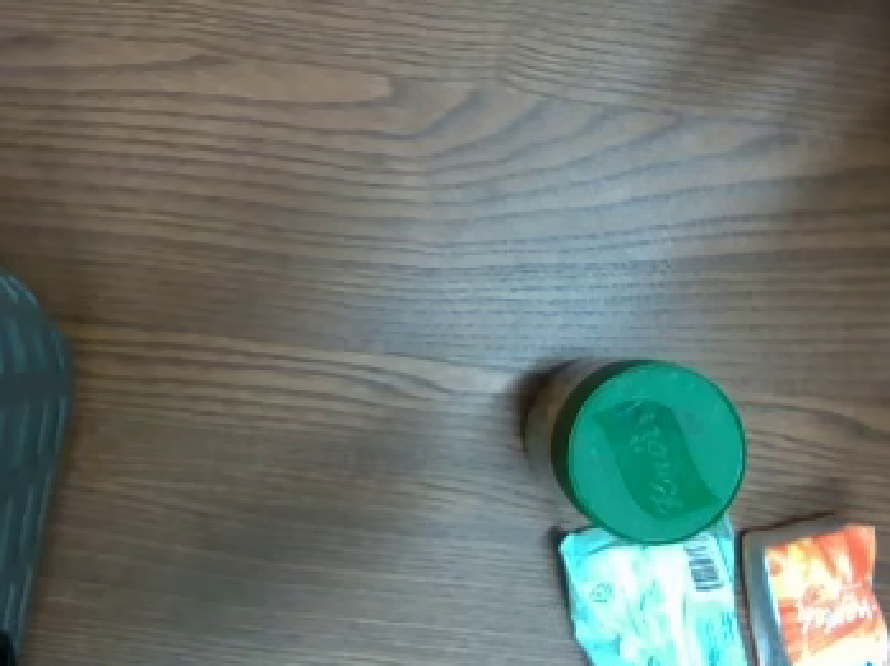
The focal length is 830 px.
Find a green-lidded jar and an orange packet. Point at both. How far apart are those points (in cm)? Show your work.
Green-lidded jar: pixel (638, 445), depth ≈ 29.4 cm
Orange packet: pixel (809, 572), depth ≈ 35.7 cm
Gap in the image plane ≈ 10.9 cm
Depth gap = 35.7 − 29.4 = 6.3 cm
Total distance = √(gap in the image plane² + depth gap²) = √(10.9² + 6.3²) = 12.6 cm
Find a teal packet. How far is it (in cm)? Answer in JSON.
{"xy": [649, 590], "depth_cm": 35.7}
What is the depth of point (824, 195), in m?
0.380
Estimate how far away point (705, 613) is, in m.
0.354
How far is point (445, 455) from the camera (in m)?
0.375
